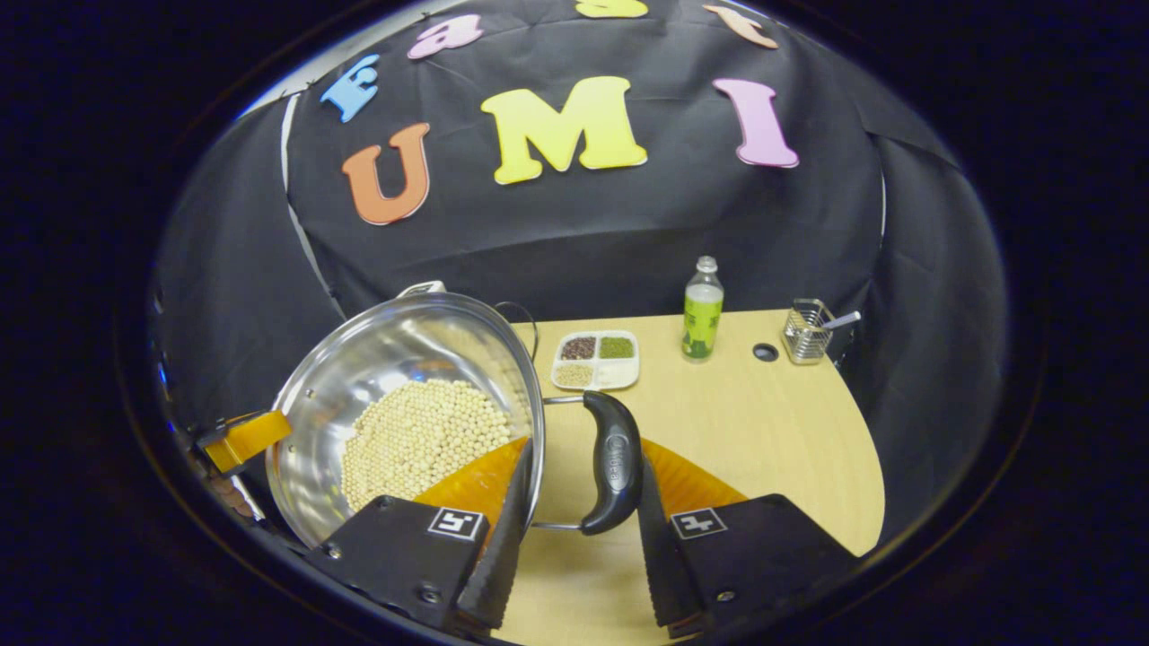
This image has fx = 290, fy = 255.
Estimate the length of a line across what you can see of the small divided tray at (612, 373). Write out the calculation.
Physical size ≈ 16.2 cm
Edges: (554, 360), (638, 360)
Size in the image = 638 − 554 = 84 px
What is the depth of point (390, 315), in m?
0.227
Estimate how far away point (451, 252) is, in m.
0.698
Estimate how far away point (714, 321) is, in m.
0.443
